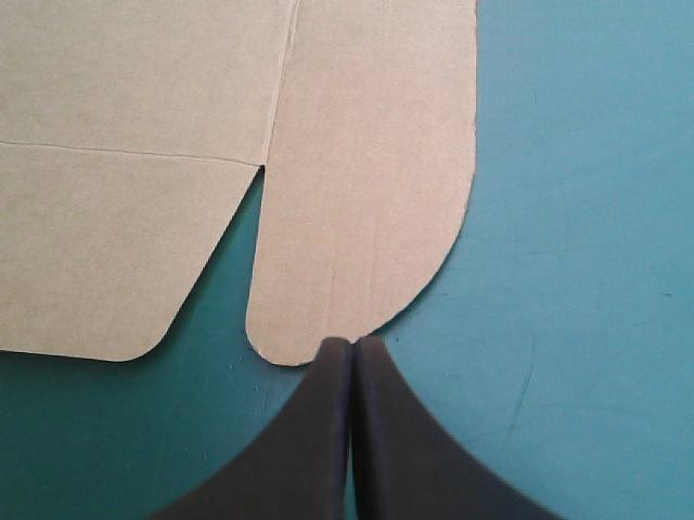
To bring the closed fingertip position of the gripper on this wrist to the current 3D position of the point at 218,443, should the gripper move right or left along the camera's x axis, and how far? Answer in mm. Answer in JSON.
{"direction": "left", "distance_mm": 51}

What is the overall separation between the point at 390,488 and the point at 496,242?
0.180 meters

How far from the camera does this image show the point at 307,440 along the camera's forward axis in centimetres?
7.8

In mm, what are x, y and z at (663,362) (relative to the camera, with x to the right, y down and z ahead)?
(122, 49, 208)

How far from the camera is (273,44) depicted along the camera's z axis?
0.273m

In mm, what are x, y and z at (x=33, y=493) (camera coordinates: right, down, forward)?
(-122, 101, 211)

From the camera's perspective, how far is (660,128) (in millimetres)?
245

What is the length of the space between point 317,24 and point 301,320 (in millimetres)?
160

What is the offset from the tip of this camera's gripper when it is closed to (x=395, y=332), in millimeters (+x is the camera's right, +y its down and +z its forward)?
(19, 8, 99)

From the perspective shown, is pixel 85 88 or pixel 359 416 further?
pixel 85 88

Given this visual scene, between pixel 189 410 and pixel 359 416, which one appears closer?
pixel 359 416

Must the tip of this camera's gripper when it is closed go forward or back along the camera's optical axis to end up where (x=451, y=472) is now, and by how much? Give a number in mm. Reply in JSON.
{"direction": "back", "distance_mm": 52}

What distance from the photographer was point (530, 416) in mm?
206

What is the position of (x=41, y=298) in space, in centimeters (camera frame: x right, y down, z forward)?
(-13.3, 2.8, 23.7)

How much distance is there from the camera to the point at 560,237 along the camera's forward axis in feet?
0.758

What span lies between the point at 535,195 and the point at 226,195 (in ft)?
0.464

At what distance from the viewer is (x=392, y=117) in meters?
0.255

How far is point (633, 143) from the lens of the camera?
0.801 feet

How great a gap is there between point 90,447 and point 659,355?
0.226 meters

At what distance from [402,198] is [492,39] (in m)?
0.102

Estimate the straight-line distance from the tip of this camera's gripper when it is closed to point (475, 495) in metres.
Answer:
0.060

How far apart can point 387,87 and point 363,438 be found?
205 mm

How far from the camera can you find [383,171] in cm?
24.5

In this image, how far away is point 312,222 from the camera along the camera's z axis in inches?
9.56
